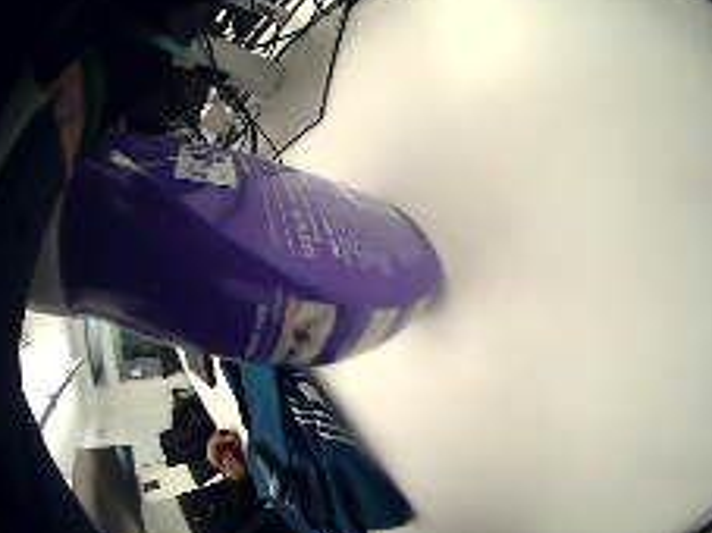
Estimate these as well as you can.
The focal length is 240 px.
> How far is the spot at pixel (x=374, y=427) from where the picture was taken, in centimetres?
Approx. 14.9 centimetres.
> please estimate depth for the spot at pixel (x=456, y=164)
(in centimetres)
Approx. 12.0 centimetres.
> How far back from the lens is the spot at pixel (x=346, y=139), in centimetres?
Approx. 18.5 centimetres.
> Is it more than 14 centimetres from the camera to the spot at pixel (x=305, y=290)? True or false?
False.
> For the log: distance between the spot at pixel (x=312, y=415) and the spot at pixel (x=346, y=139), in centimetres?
Approx. 23.2 centimetres.
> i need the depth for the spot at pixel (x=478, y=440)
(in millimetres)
Approx. 97 millimetres.
